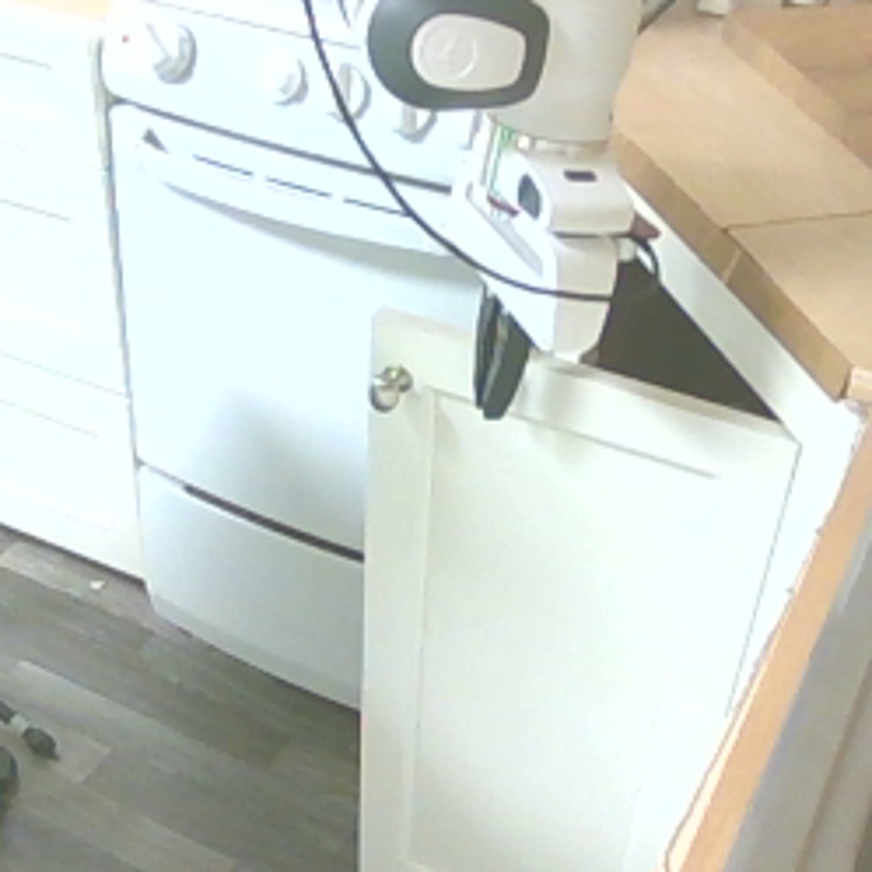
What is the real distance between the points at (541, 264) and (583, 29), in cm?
14.8
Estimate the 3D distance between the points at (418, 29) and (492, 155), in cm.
11.4
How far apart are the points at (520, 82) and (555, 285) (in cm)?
12.5
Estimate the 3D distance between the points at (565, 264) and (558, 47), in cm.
13.1
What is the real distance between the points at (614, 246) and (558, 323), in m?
0.060
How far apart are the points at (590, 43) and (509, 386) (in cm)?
25.9
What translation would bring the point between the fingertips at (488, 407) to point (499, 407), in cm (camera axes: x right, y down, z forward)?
0.7, 0.0, -0.8
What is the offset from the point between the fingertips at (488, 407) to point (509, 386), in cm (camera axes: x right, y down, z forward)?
1.4, -1.4, -2.0
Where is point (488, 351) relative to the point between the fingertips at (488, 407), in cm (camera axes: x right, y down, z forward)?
-0.2, -3.9, -2.8
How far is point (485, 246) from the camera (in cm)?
97.1
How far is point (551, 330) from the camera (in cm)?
87.6
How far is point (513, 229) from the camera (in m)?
0.932
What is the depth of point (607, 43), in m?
0.842
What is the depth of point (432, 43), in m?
0.812
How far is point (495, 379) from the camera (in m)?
0.989
